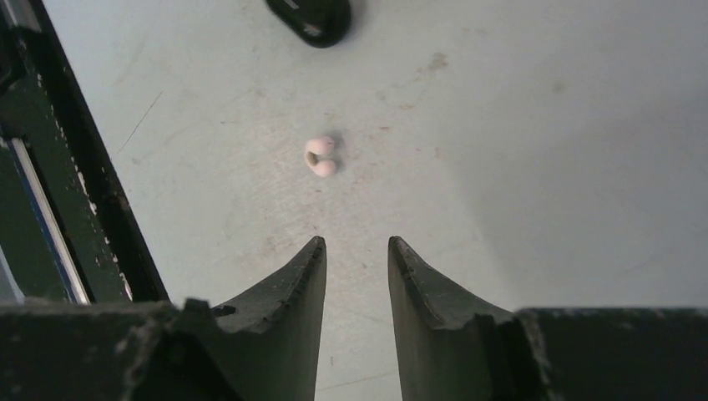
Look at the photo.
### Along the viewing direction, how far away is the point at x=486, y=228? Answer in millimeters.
224 mm

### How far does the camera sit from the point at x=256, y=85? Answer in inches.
10.2 in

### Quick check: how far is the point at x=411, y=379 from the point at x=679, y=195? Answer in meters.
0.198 m

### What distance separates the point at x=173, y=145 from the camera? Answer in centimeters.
28.1 cm

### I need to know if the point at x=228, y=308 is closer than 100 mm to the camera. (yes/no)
yes

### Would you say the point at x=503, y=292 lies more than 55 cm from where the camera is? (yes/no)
no

